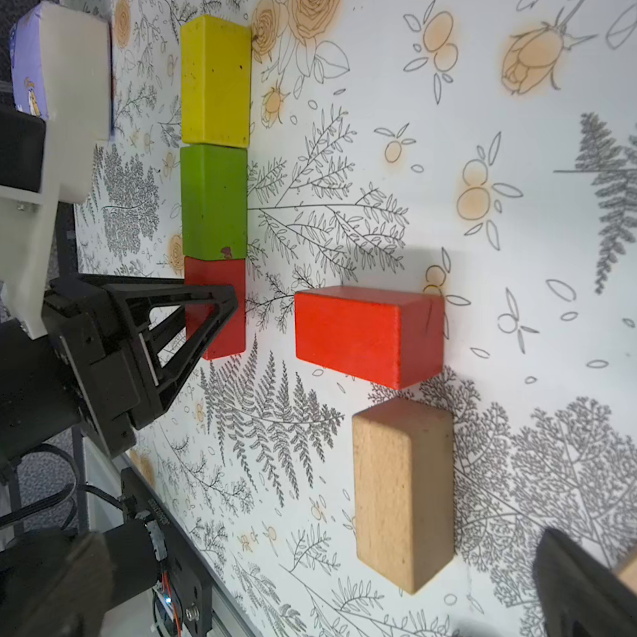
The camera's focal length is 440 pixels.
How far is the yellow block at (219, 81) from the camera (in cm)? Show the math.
True span ≈ 3.8 cm
Edge pixels: (181, 81), (249, 81)
Span in pixels = 249 - 181 = 68 px
Distance = focal length × true span / span in pixels = 440 × 3.8 / 68 = 24.6 cm
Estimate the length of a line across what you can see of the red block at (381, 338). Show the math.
True span ≈ 6.3 cm
Edge pixels: (295, 330), (443, 344)
Span in pixels = √((443 - 295)² + (344 - 330)²) = 149 px
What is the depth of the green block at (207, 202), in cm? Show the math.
True span ≈ 3.8 cm
Edge pixels: (181, 202), (246, 202)
Span in pixels = 246 - 181 = 65 px
Distance = focal length × true span / span in pixels = 440 × 3.8 / 65 = 25.7 cm
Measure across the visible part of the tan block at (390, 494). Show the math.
True span ≈ 3.9 cm
Edge pixels: (355, 495), (453, 494)
Span in pixels = √((453 - 355)² + (495 - 494)²) = 98 px
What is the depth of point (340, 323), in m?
0.175
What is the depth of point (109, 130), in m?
0.422
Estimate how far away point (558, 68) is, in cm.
13.4
